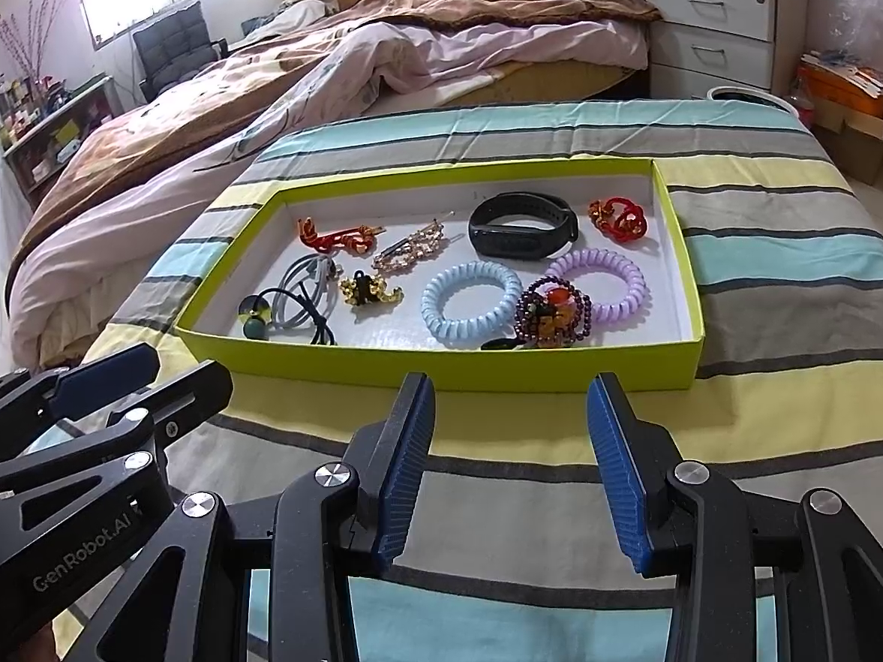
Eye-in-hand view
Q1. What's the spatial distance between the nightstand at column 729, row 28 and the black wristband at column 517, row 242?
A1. 112.7 cm.

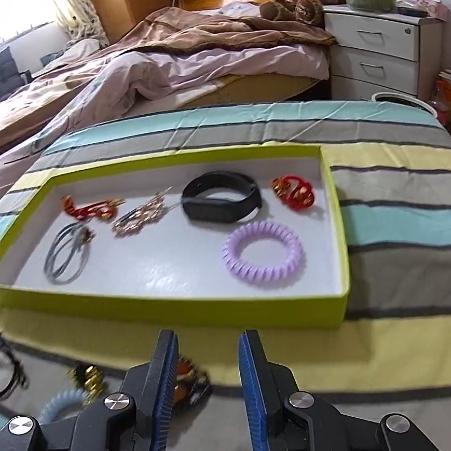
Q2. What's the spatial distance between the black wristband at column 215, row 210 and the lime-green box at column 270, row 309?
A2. 10.2 cm.

